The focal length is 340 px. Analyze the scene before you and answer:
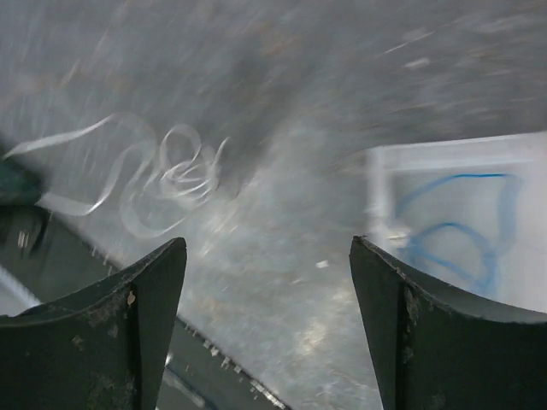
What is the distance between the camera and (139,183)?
378 millimetres

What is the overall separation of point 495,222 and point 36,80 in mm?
522

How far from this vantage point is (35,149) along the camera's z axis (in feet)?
1.358

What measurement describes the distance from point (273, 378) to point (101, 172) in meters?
0.304

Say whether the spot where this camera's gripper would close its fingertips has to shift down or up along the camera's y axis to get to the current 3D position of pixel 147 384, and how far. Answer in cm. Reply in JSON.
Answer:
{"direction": "down", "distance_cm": 3.8}

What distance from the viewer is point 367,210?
315 mm

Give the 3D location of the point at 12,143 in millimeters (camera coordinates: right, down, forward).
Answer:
(-332, -80, 423)

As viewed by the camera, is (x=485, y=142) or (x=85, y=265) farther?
(x=85, y=265)

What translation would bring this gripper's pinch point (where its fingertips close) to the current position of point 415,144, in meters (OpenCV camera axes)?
(0.119, -0.067, 0.120)

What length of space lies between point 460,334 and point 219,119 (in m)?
0.317

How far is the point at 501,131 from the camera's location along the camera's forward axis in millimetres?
280

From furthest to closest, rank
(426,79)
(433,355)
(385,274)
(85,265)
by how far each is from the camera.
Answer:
(85,265) → (426,79) → (385,274) → (433,355)

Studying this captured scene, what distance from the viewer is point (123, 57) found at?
369 mm

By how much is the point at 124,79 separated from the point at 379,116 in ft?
0.915

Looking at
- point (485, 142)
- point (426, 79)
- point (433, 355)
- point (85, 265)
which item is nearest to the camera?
point (433, 355)

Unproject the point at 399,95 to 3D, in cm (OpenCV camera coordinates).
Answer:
(11.4, -9.9, 29.8)

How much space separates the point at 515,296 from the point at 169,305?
0.295 meters

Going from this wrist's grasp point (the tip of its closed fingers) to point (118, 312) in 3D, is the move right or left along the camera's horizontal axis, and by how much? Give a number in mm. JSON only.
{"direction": "left", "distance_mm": 37}

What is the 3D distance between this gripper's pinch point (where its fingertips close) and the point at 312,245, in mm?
188

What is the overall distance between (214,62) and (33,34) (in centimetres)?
24.2

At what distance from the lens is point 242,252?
35.2cm

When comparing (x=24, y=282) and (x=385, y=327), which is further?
(x=24, y=282)

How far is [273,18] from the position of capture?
0.322 meters

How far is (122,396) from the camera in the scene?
0.087m

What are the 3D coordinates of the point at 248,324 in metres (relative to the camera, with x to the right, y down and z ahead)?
(-0.025, 0.127, 0.358)

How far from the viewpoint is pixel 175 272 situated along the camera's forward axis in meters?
0.134

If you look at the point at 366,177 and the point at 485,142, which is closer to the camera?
the point at 485,142
